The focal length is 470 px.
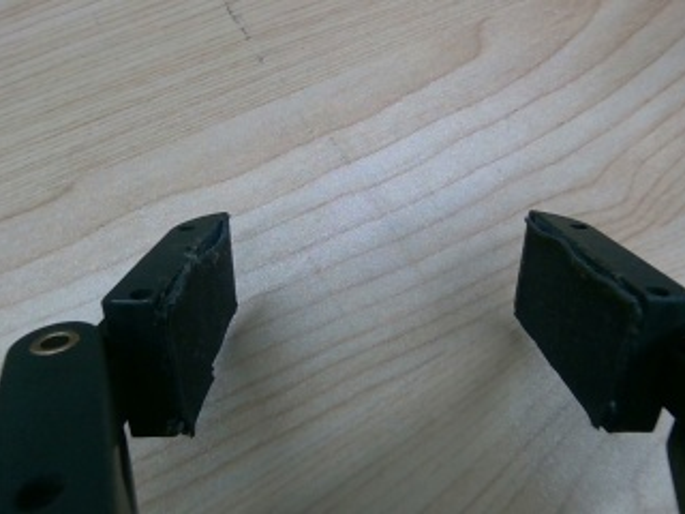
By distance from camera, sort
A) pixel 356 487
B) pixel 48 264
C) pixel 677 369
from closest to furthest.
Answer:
pixel 677 369, pixel 356 487, pixel 48 264

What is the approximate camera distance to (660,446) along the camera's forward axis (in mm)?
96

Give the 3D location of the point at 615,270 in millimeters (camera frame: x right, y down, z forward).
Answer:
(41, 2, 69)

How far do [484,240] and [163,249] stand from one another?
0.250 feet

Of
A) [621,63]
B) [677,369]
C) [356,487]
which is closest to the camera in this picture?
[677,369]

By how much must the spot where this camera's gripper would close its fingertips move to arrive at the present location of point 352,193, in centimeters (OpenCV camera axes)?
(-0.3, -1.2, 1.6)

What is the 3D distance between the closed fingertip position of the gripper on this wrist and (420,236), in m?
0.017

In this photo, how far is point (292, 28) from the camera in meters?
0.150

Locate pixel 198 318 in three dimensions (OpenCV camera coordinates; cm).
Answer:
(-2.5, 1.0, 7.9)

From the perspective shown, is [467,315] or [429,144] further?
[429,144]

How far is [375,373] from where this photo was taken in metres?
0.104

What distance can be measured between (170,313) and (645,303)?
67 mm

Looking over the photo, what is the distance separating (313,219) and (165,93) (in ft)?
0.205

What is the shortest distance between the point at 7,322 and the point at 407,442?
9.6 centimetres

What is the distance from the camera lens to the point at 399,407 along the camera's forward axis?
0.100 metres

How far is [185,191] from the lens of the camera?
124mm

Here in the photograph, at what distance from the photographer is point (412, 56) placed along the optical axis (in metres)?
0.145

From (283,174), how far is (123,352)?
0.070 meters

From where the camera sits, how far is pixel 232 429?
0.099m

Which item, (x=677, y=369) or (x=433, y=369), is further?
(x=433, y=369)

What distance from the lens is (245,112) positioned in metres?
0.135

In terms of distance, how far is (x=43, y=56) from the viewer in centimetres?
14.5

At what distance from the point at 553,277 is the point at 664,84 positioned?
100 millimetres

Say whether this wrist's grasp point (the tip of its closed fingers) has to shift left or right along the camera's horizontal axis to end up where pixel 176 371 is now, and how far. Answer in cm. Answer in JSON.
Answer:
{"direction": "left", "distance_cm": 3.1}

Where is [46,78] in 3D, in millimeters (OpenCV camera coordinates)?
(-90, -54, 141)

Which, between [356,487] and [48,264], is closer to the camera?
[356,487]

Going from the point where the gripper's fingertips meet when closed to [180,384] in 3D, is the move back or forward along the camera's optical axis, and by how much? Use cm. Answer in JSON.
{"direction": "back", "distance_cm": 3.6}
